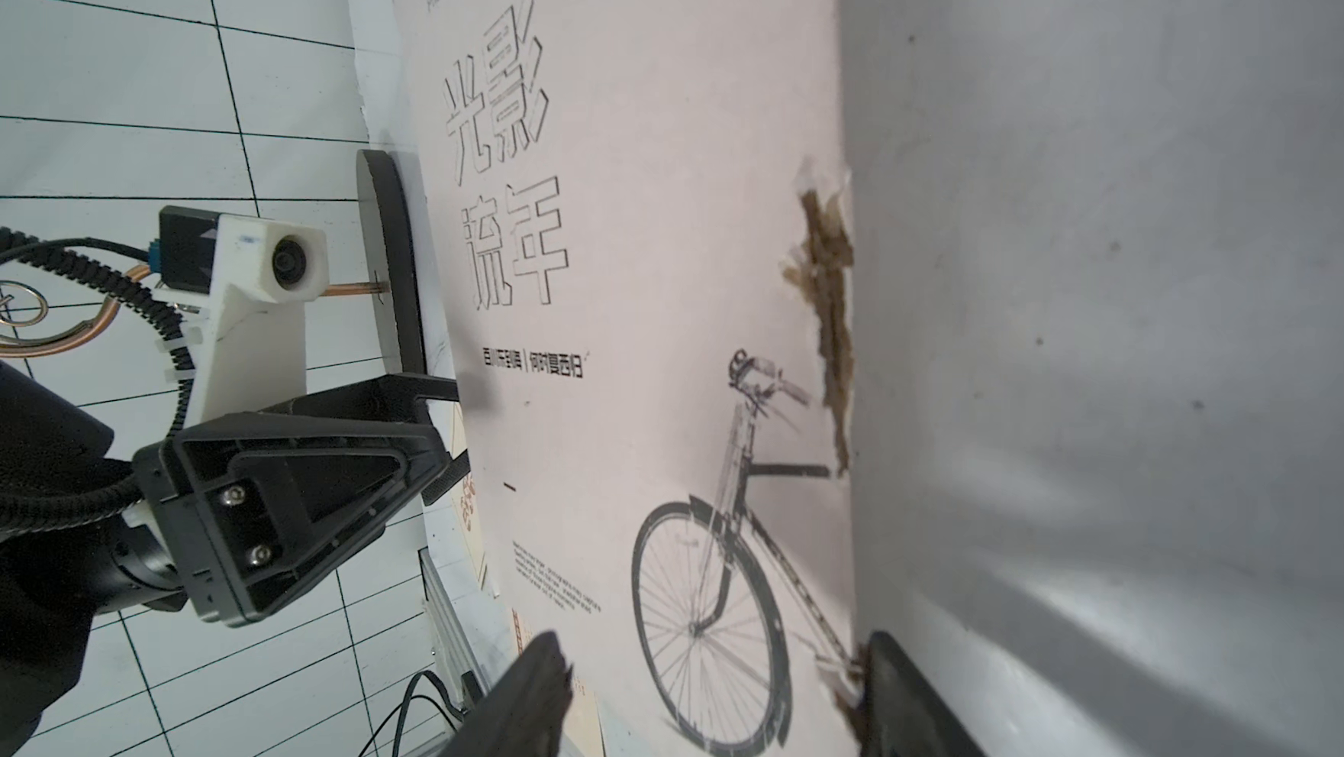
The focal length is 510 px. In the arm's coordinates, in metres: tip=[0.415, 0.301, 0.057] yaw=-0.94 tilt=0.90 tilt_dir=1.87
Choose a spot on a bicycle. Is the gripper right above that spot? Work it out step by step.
Bicycle: pixel (715, 583)
Going straight down, the gripper lands at: (758, 630)
Offset right in the image ~ -0.013 m
Offset up in the image ~ 0.004 m
Image right, in the arm's axes = (cos(yaw), sin(yaw)) = (cos(-0.94), sin(-0.94)) = (0.590, -0.808)
Image up, in the arm's axes = (-sin(yaw), cos(yaw)) = (0.808, 0.590)
Move = offset right * image right + offset up * image up = -0.013 * (0.590, -0.808) + 0.004 * (0.808, 0.590) = (-0.004, 0.013) m
New position = tip + move = (0.415, 0.301) + (-0.004, 0.013) = (0.411, 0.314) m
Distance to move = sqrt((-0.004)**2 + 0.013**2) = 0.014 m
Lined up (within 0.02 m)? 0.014 < 0.02, so yes
